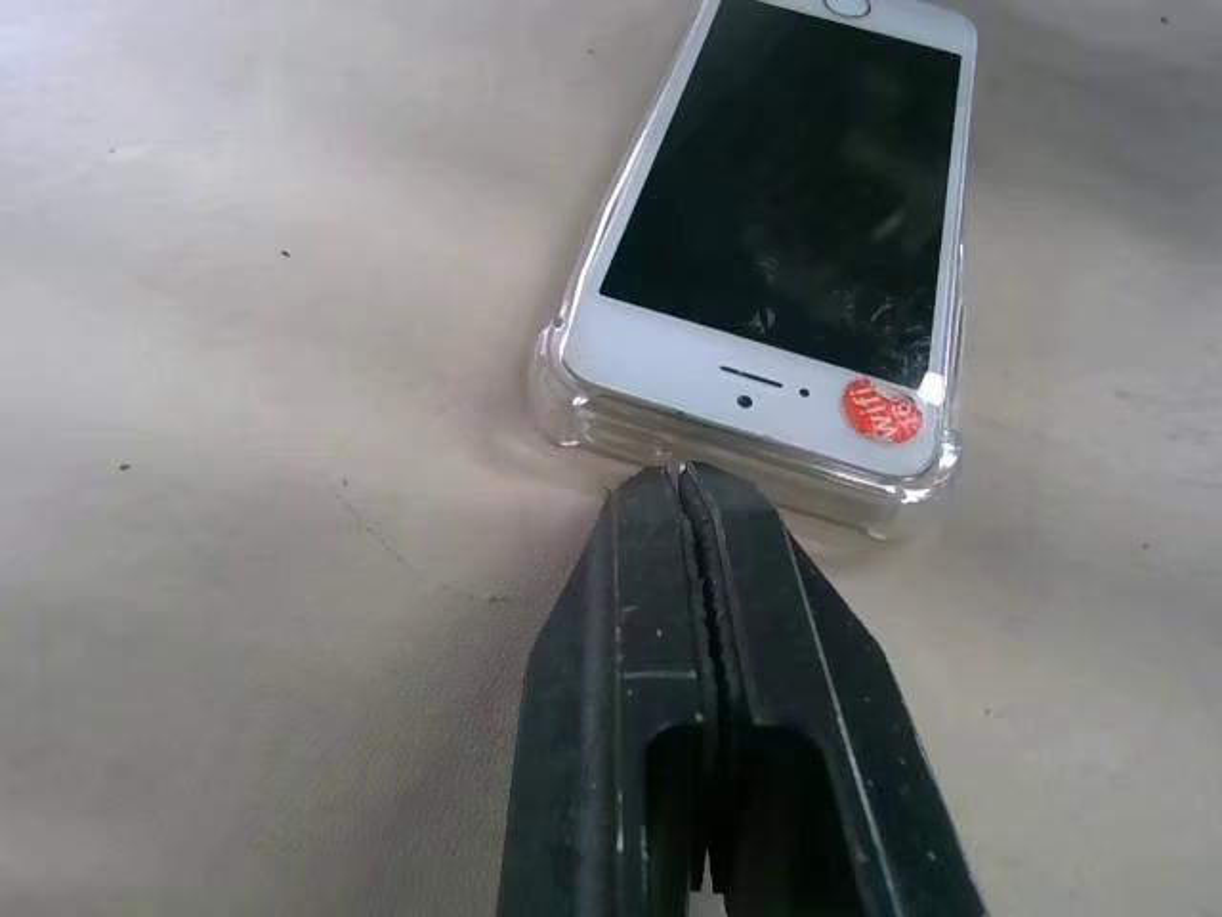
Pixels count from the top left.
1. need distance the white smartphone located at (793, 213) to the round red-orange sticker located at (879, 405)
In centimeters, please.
3.7 cm.
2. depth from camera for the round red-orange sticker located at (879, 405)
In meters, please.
0.104 m.
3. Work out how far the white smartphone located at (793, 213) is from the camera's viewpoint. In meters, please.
0.120 m.
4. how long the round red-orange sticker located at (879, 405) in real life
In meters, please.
0.011 m.
